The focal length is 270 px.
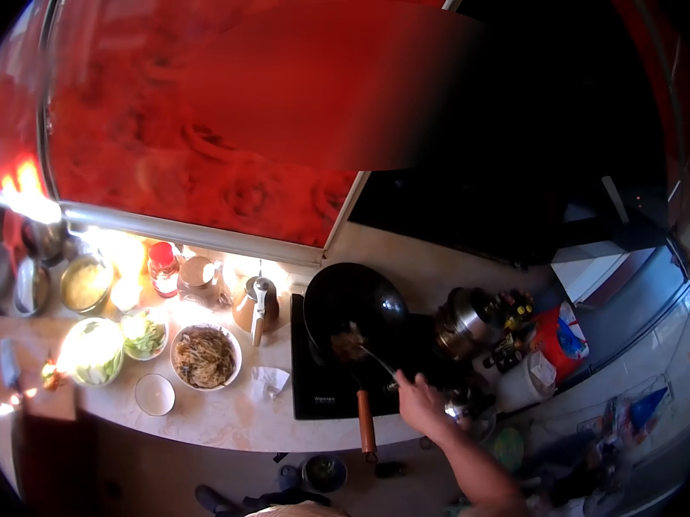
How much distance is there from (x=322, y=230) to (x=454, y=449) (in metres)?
0.407

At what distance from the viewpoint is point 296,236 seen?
30.0 cm

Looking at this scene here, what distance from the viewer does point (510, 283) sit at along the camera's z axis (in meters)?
1.016

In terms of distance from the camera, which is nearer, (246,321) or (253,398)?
(253,398)

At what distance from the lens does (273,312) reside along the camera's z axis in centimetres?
71.6

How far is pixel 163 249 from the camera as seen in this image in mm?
604

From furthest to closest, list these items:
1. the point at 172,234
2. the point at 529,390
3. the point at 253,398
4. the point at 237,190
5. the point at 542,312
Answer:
the point at 542,312
the point at 529,390
the point at 253,398
the point at 172,234
the point at 237,190

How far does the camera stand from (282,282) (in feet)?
2.821

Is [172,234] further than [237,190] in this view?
Yes

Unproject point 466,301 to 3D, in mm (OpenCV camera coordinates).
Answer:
(363, 128, 731)

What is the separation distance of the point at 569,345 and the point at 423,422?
2.672 ft

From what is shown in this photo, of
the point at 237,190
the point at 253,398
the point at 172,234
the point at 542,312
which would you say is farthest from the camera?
the point at 542,312

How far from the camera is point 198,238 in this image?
29.3cm

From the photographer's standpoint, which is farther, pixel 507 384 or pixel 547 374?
pixel 507 384

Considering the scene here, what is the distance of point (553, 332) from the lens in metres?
0.759

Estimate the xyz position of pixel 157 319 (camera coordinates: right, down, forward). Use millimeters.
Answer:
(-546, 178, 618)

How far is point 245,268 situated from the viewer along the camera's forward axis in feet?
2.859

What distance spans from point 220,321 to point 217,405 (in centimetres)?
25.5

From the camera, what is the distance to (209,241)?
0.302m

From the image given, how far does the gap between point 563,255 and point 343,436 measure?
2.886 feet

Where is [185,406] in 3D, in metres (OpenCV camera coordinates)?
(-0.424, 0.391, 0.528)

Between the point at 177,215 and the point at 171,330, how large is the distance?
0.538 m

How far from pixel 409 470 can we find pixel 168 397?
3.463 ft
